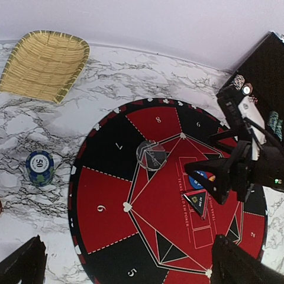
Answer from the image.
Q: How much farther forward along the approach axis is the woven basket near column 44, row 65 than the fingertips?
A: 14.4 in
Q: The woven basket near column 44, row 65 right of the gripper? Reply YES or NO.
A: NO
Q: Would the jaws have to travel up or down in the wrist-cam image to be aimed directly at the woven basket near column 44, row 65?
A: Up
